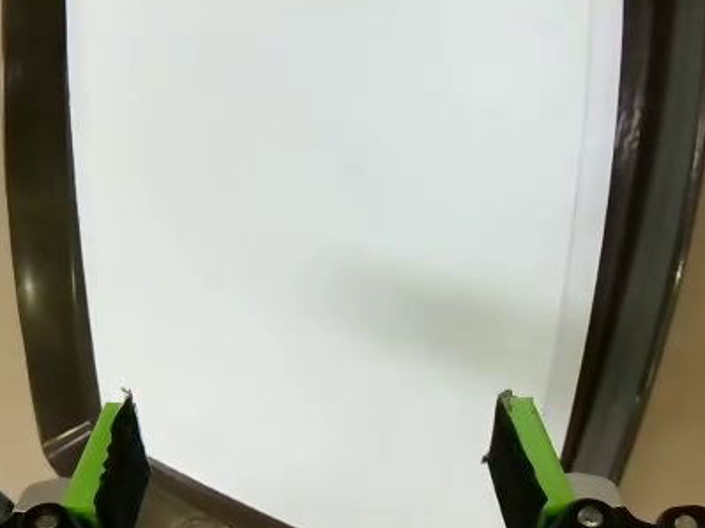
Question: Which is nearer to us in this shot, the documents near (329, 135) or pixel (573, 103)?
Answer: pixel (573, 103)

Question: What's the depth of pixel (193, 129) in this frame, in inches?
Answer: 9.6

Question: Looking at this photo, what's the depth of pixel (69, 428), in inches?
Answer: 13.2

Question: distance camera pixel (449, 161)
Use inches.
Answer: 7.7

Question: Which is the closer of the two, pixel (652, 78) or pixel (322, 223)?
Answer: pixel (652, 78)

Question: What's the range from the camera to pixel (562, 198), in inches?
Answer: 7.1

Question: dist the documents near (329, 135) to pixel (562, 198), in inches?
Answer: 3.2

